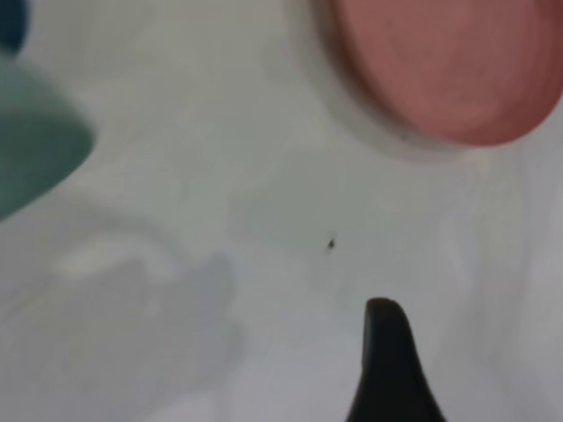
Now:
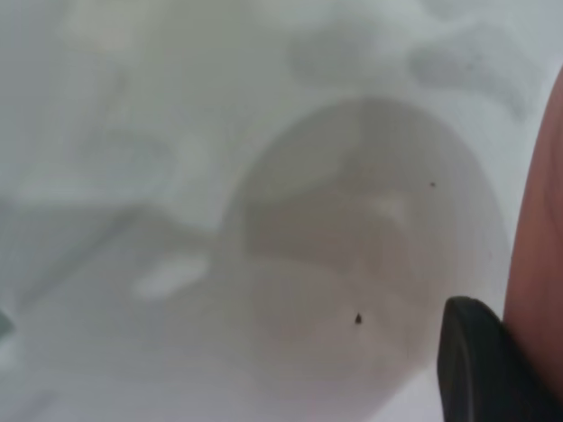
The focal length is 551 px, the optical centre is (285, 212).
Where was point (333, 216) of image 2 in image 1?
[319, 150]
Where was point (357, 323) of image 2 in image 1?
[330, 247]
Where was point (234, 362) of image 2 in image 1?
[224, 261]
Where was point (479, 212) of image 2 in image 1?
[443, 165]
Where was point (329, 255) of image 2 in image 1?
[313, 183]
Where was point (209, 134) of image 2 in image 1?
[220, 61]
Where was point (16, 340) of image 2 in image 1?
[40, 214]
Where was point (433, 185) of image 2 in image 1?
[406, 136]
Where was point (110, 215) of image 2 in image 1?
[129, 118]
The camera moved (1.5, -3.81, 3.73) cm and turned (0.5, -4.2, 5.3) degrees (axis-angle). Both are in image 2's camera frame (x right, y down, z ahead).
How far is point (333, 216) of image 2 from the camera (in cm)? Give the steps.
Same point in image 1: (319, 150)
Lens distortion: small
Corrected for the turn = (319, 150) rotated by (-0.5, 4.2, -5.3) degrees = (354, 150)
Disparity in y = 150 - 216 = -66 px
Pixels from centre = 150 - 212 = -62 px
Depth = (focal length * move down - pixels from centre * move ahead) / disparity = (551 * (-3.81) - (-62) * 3.73) / (-66) = (-2099.31 - (-231.26)) / (-66) = -1868.05 / (-66) = 28.3 cm
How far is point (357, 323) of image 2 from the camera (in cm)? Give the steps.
Same point in image 1: (330, 247)
Lens distortion: small
Corrected for the turn = (330, 247) rotated by (-0.5, 4.2, -5.3) degrees = (374, 246)
Disparity in y = 246 - 323 = -77 px
Pixels from centre = 246 - 212 = 34 px
Depth = (focal length * move down - pixels from centre * move ahead) / disparity = (551 * (-3.81) - 34 * 3.73) / (-77) = (-2099.31 - 126.82) / (-77) = -2226.13 / (-77) = 28.9 cm
